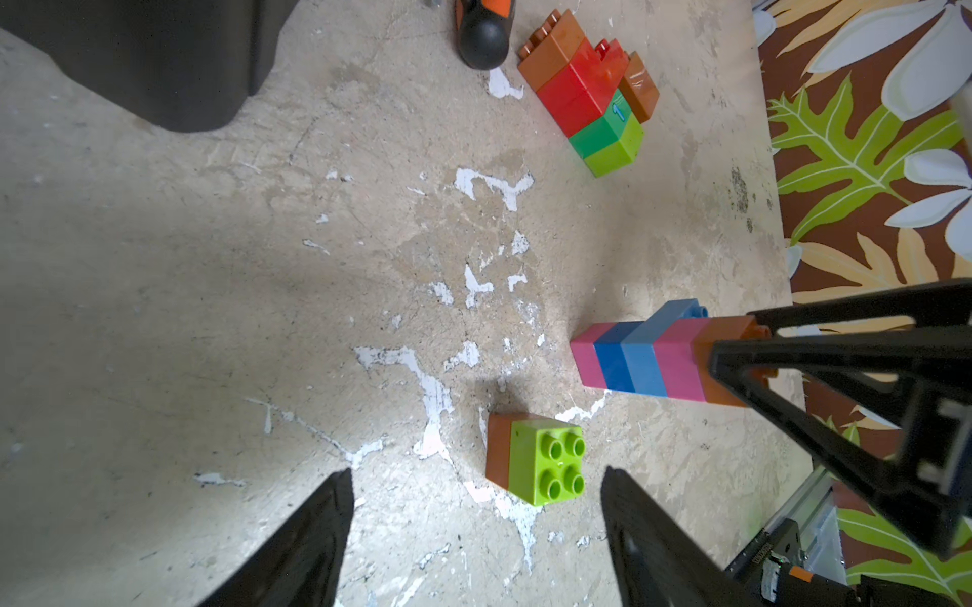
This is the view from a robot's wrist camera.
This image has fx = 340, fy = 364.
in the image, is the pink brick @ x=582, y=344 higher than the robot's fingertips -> yes
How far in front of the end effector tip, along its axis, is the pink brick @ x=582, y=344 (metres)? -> 0.125 metres
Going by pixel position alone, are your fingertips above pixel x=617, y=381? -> no
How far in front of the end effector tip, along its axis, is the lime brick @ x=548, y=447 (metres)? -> 0.048 metres
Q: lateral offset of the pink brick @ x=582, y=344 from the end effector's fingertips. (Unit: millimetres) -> 66 millimetres right
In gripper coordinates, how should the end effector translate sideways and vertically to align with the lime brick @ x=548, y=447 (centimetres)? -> 3.0 centimetres right, 4.0 centimetres down
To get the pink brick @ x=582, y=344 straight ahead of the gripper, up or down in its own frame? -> down
